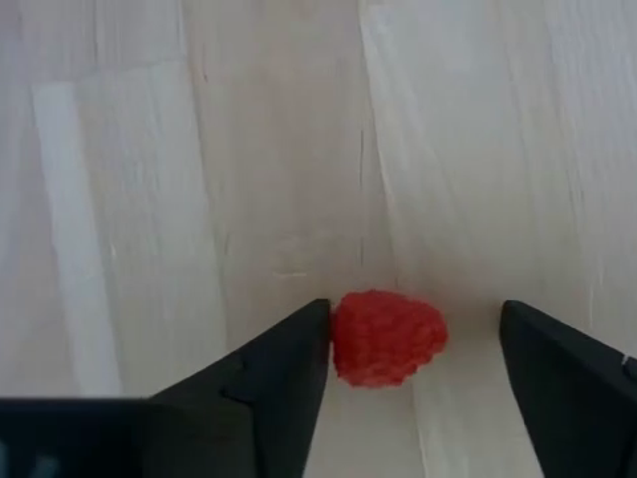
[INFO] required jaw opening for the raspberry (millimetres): 27
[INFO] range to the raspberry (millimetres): 96
